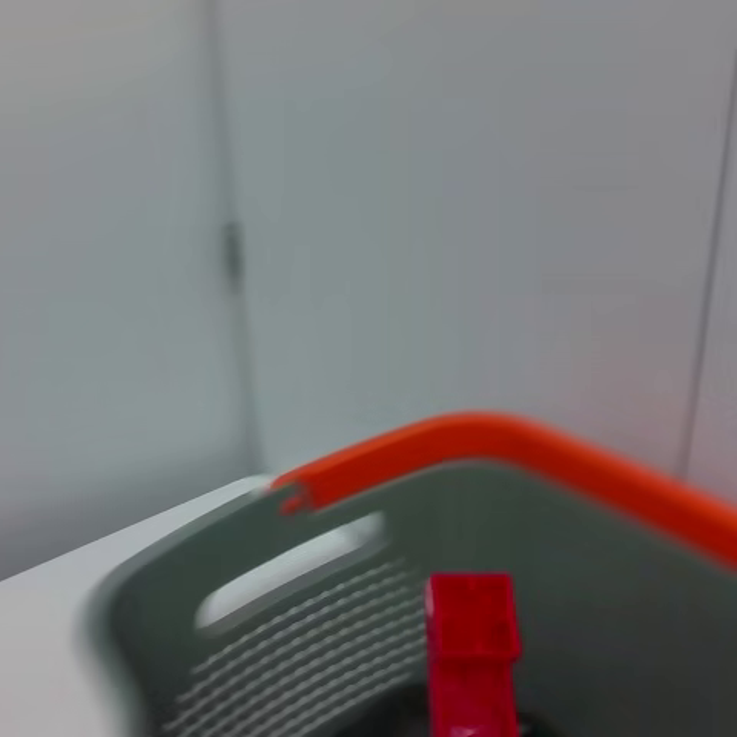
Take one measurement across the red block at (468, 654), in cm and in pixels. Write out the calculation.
True size ≈ 2.9 cm
Endpoints: (429, 654), (518, 654)
Apparent size = 518 - 429 = 89 px
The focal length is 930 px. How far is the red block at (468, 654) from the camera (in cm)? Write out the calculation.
Distance from the camera = focal length * true size / apparent size = 930 * 2.9 / 89 = 30.3 cm
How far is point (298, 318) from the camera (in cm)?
68.2
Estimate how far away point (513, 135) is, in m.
0.479
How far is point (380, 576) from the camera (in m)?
0.502
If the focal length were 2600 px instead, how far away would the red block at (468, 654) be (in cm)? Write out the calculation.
Distance from the camera = focal length * true size / apparent size = 2600 * 2.9 / 89 = 84.7 cm
